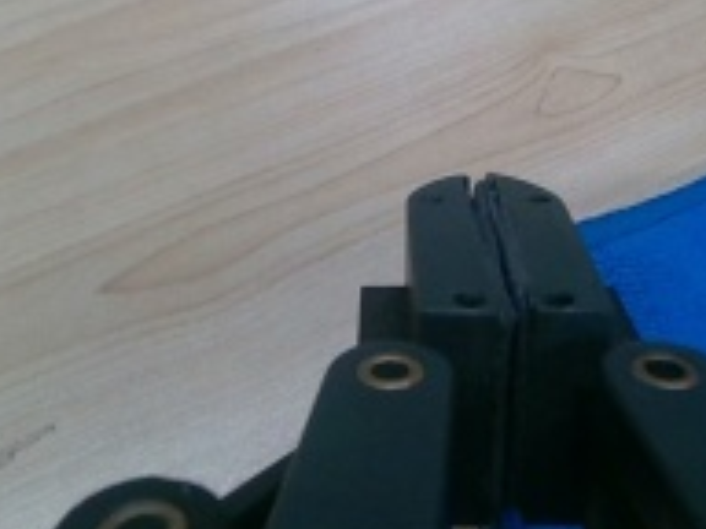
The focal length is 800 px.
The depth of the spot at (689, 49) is 24.1 cm.
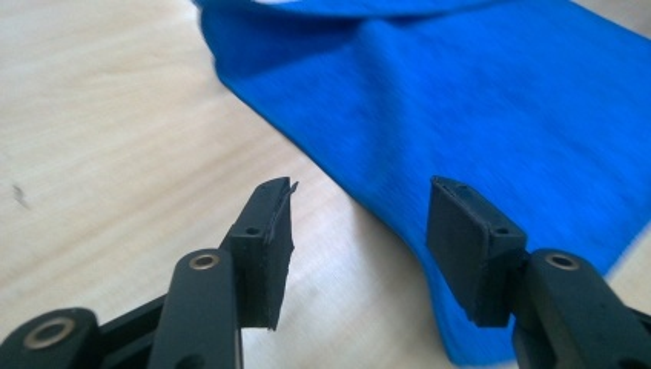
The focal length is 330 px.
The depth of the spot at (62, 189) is 16.1 cm.
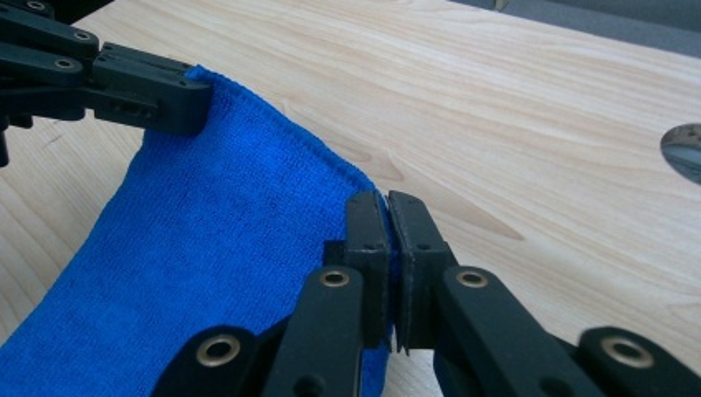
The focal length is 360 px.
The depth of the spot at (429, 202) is 20.2 cm.
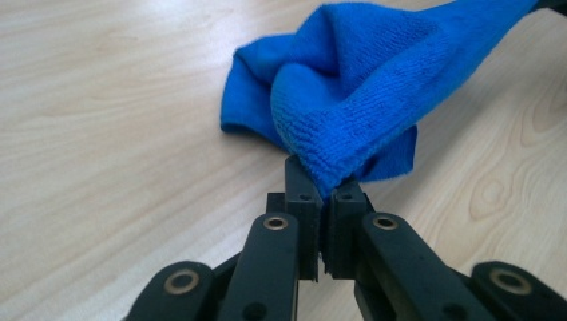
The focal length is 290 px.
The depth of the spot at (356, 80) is 13.9 cm.
